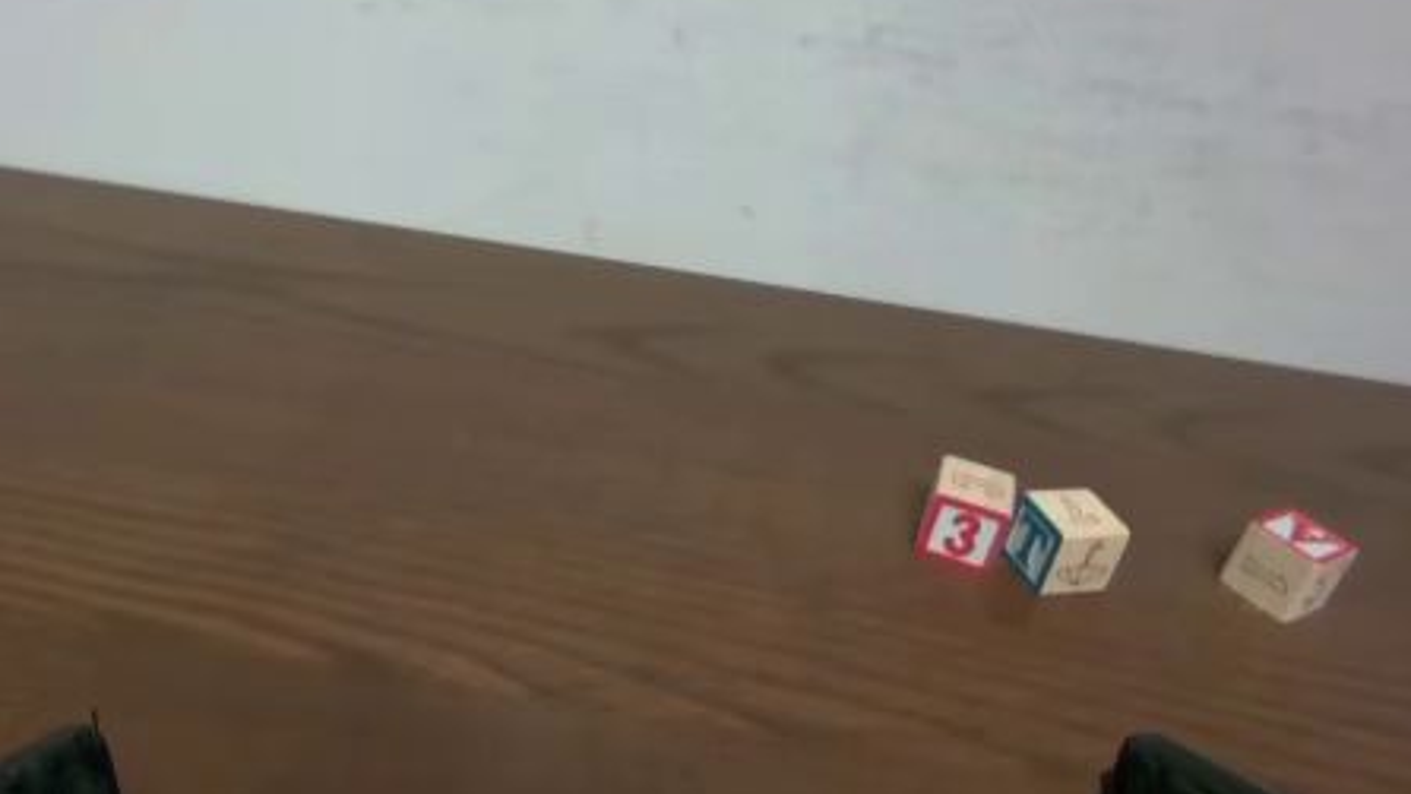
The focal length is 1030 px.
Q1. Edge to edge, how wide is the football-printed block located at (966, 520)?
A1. Something like 2.9 cm.

